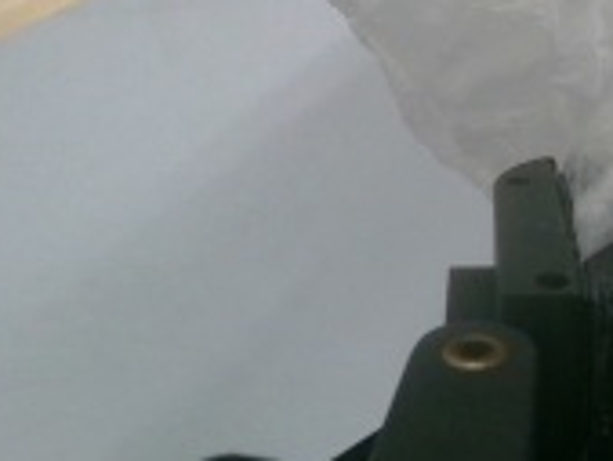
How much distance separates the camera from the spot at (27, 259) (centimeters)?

about 28.4 centimeters

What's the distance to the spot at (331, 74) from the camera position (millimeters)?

about 313 millimeters

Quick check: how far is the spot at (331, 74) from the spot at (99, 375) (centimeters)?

about 13.9 centimeters

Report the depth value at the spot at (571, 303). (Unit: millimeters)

about 77 millimeters

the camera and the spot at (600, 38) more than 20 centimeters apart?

no

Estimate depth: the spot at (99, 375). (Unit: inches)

about 9.8 inches

